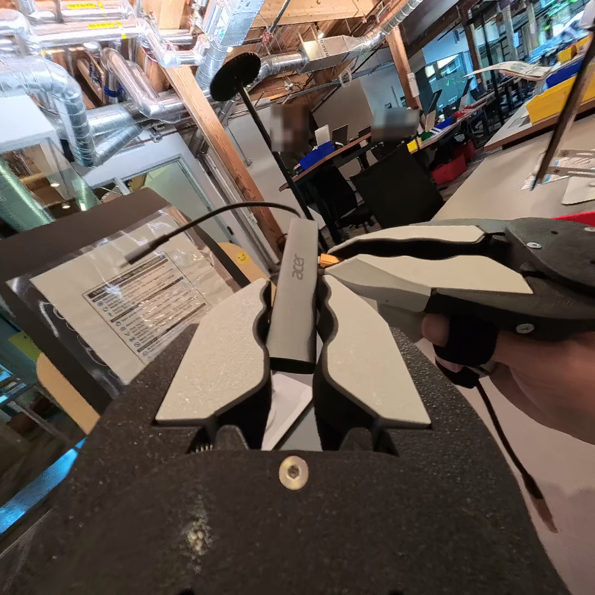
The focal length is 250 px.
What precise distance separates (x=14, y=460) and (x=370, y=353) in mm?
5607

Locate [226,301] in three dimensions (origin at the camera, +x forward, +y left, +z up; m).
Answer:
(0.105, 0.030, -0.002)

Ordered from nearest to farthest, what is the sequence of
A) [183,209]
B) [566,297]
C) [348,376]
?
1. [348,376]
2. [566,297]
3. [183,209]

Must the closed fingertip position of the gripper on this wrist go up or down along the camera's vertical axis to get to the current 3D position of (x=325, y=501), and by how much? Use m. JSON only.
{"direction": "down", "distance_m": 0.046}

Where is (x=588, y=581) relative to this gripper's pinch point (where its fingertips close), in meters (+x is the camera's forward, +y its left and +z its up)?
(0.043, -0.218, -0.220)

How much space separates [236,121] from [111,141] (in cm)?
283.0

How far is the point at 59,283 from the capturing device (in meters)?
0.349

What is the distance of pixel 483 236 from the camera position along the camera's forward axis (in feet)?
0.467

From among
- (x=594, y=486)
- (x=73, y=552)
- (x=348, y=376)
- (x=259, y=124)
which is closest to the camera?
(x=73, y=552)

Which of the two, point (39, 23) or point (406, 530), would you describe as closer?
point (406, 530)

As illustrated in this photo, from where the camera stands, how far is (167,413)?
63mm

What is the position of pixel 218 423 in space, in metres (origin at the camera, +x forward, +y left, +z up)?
(0.063, 0.020, -0.032)

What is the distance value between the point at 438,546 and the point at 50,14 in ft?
10.977

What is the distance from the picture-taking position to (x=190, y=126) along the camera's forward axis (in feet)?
12.797

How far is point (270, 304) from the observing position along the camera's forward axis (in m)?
0.123

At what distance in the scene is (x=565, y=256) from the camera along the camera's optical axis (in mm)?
118

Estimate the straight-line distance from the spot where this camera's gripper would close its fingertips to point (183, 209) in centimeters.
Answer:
453.4

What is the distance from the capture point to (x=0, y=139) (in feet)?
5.948

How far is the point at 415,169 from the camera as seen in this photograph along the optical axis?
1471 mm

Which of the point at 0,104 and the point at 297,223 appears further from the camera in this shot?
the point at 0,104

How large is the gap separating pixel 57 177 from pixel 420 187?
11.842 feet

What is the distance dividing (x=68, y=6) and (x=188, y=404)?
3.388 meters

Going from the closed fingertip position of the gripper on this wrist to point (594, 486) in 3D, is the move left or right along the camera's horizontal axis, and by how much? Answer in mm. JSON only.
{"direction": "right", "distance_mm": 267}

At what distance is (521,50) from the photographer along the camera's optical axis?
14.850 ft

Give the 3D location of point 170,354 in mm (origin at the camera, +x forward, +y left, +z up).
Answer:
(80, 41, -18)

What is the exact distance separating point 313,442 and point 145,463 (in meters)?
0.409

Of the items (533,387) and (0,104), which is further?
(0,104)
